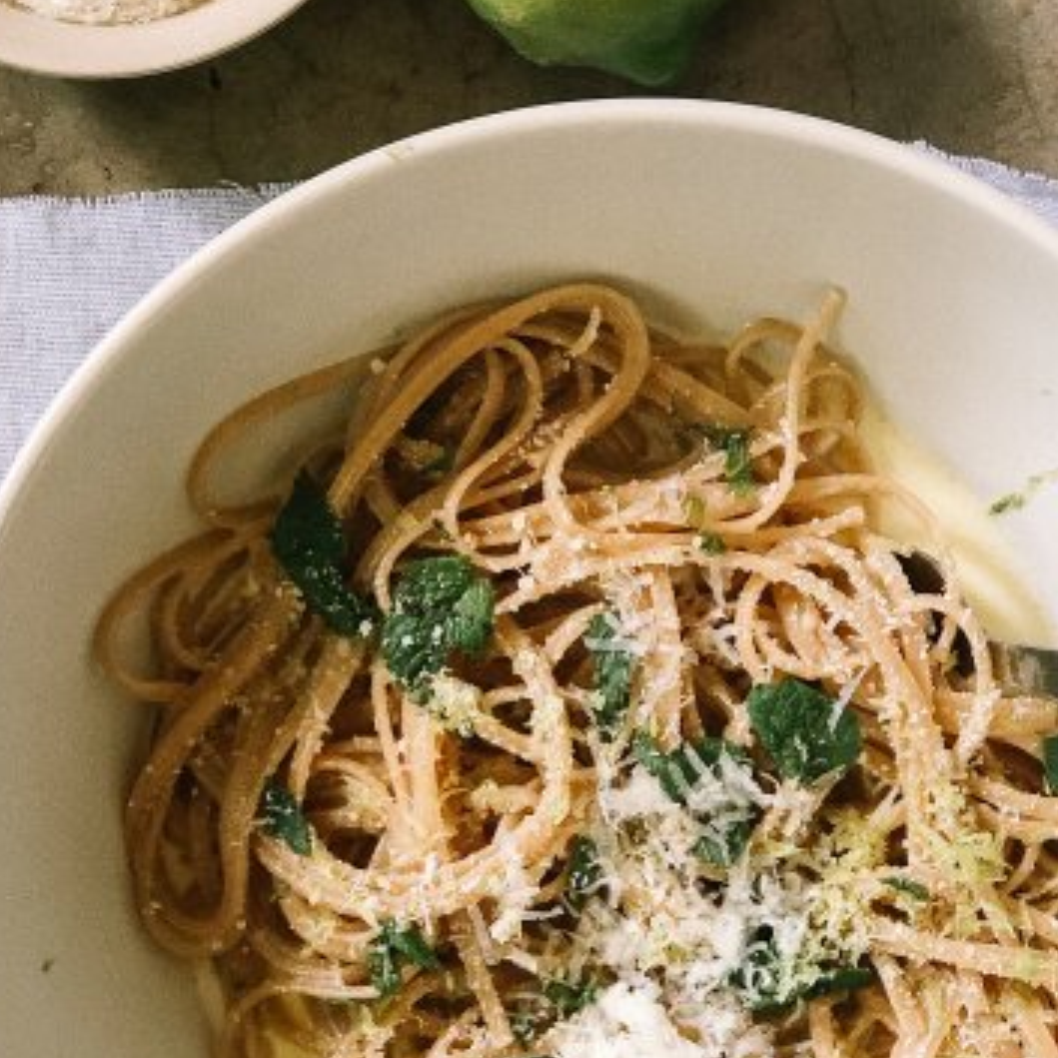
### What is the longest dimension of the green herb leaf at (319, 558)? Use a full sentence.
The real-world length of the green herb leaf at (319, 558) comes to approximately 2.7 cm.

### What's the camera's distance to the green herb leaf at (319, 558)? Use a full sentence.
The green herb leaf at (319, 558) has a depth from the camera of 51.7 cm.

